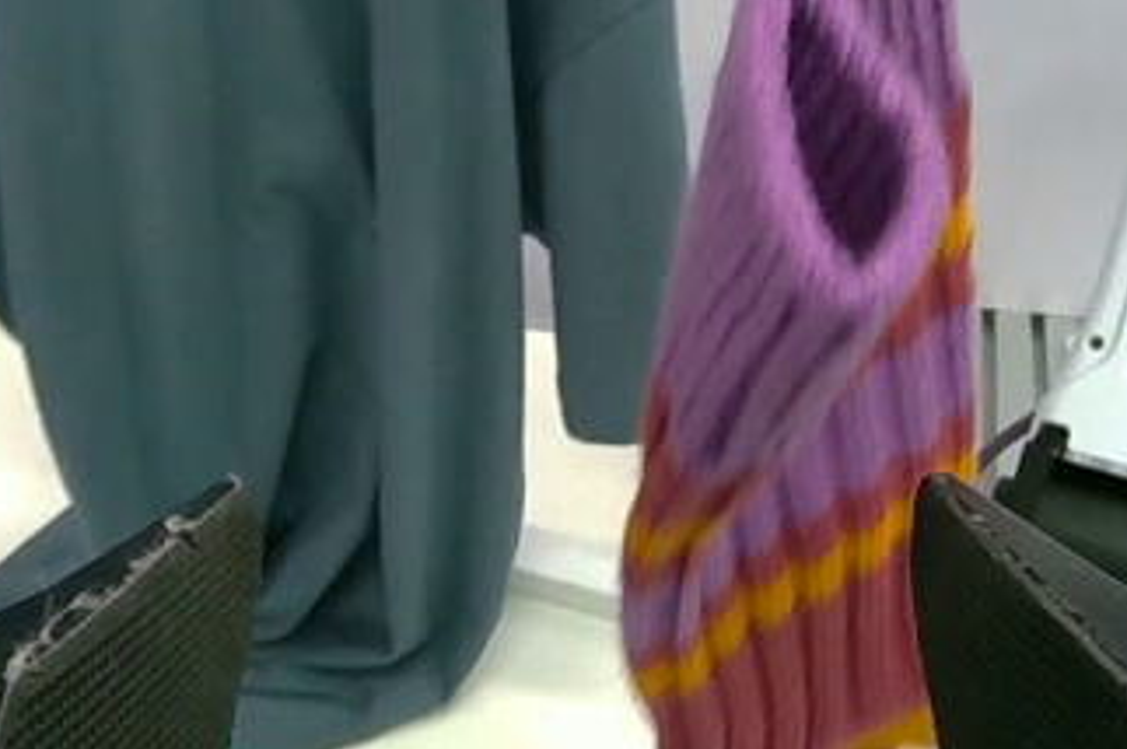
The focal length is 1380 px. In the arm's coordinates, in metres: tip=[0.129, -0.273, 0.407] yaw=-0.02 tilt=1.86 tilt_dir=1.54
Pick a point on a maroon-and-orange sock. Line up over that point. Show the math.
Maroon-and-orange sock: pixel (813, 544)
Spot straight below the gripper: below the picture
Error right in the picture: about 0.027 m
Error up in the picture: about 0.003 m
Picture right, in the arm's axes = (cos(yaw), sin(yaw)) = (cos(-0.02), sin(-0.02)) = (1.000, -0.020)
Picture up, in the arm's axes = (-sin(yaw), cos(yaw)) = (0.020, 1.000)
Move = error right * picture right + error up * picture up = 0.027 * (1.000, -0.020) + 0.003 * (0.020, 1.000) = (0.027, 0.002) m
New position = tip + move = (0.129, -0.273) + (0.027, 0.002) = (0.156, -0.271) m
Length of the move = sqrt(0.027^2 + 0.002^2) = 0.027 m
Lined up to begin with (within 0.02 m)? 0.027 >= 0.02, so no
